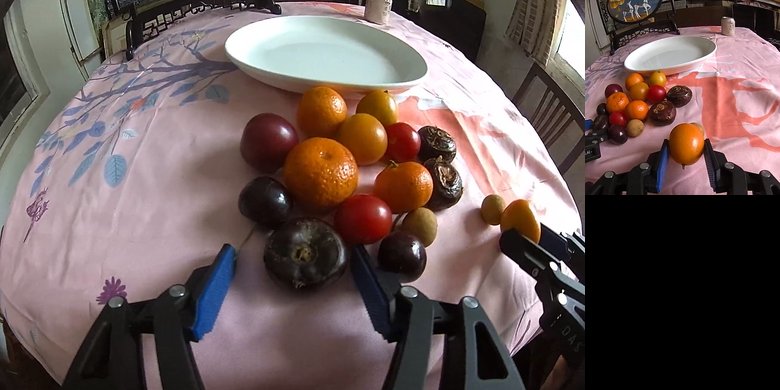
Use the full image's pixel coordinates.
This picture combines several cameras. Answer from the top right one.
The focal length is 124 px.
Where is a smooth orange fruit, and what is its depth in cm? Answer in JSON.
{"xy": [686, 144], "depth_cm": 10.1}
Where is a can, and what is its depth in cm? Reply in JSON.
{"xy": [727, 26], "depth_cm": 43.3}
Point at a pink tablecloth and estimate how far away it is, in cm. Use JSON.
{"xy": [759, 105], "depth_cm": 17.4}
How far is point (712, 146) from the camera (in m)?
0.14
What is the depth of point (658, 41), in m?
0.38
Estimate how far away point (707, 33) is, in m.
0.50
